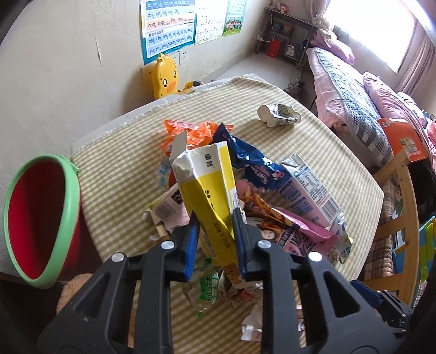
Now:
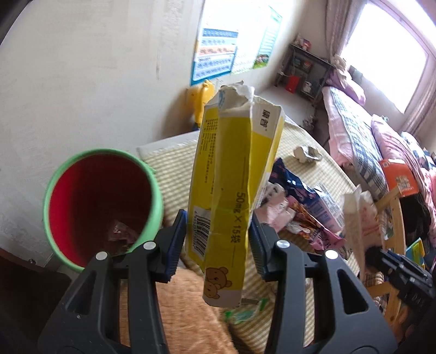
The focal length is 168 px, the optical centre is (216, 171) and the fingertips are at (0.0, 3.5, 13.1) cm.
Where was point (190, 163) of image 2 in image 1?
[115, 152]
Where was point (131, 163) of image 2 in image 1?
[57, 165]
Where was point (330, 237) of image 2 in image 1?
[312, 236]
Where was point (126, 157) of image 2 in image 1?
[52, 160]
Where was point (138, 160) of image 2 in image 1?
[61, 161]
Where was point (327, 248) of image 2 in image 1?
[310, 249]
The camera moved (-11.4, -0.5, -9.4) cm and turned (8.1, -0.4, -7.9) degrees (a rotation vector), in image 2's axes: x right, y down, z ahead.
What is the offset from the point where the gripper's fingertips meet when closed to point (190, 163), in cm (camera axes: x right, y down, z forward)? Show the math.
Same point in image 1: (115, 152)
Lens distortion: too large to triangulate
Depth by eye ~ 34.6 cm
Right of the camera = (x - centre x) * depth / focal length = (190 - 216) * 34.6 / 168 = -5.4 cm
Down from the camera = (y - centre y) * depth / focal length = (163 - 171) * 34.6 / 168 = -1.6 cm
From the fingertips = (right, down, depth) - fingertips = (-5.4, -1.6, 34.6) - (0.0, 3.5, 13.1) = (-5.4, -5.1, 21.5) cm
Between the fingers? no
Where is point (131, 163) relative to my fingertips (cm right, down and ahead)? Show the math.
Same point in image 1: (57, 165)
Lens distortion: too large to triangulate
Depth by eye ~ 29.1 cm
Right of the camera ~ -16.2 cm
Down from the camera ~ -1.5 cm
From the fingertips = (right, down, depth) - fingertips = (-16.2, -1.5, 29.1) - (0.0, 3.5, 13.1) = (-16.2, -5.0, 16.0) cm
Between the fingers? no
